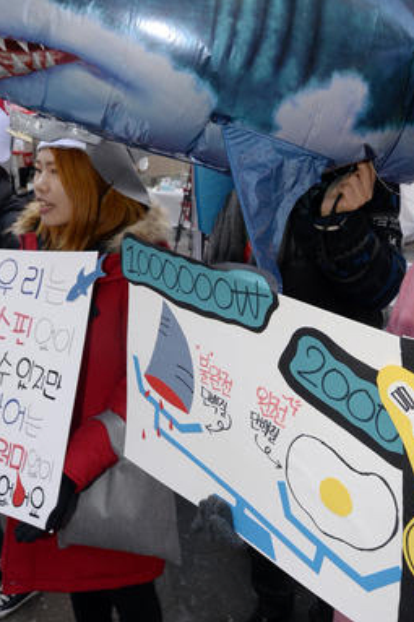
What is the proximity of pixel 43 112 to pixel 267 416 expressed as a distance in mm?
705

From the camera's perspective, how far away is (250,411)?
115 centimetres

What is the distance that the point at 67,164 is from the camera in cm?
167

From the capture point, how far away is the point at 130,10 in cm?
104

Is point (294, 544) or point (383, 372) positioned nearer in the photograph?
point (383, 372)

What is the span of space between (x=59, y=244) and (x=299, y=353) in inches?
36.6

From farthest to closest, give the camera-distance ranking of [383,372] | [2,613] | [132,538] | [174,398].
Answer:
[2,613]
[132,538]
[174,398]
[383,372]

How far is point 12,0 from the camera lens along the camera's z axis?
1.05m

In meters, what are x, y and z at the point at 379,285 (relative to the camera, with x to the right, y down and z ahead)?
(0.41, -0.06, 1.43)

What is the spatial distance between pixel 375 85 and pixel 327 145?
16 centimetres

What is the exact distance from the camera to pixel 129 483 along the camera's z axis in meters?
1.59

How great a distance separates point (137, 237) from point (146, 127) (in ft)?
1.22

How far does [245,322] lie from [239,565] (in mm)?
1847

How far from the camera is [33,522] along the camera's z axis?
5.17ft

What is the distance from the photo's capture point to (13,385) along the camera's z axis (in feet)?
5.45

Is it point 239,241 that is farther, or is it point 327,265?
point 239,241

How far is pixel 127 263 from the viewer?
4.61ft

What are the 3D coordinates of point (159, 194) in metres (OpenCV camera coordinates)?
(-0.65, -1.68, 8.88)

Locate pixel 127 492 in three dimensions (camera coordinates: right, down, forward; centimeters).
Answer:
(-19, 44, 158)

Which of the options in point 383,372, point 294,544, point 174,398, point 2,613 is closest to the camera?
point 383,372

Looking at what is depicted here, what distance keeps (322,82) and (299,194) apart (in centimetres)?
23

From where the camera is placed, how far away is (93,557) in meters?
1.70

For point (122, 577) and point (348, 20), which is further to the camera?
point (122, 577)
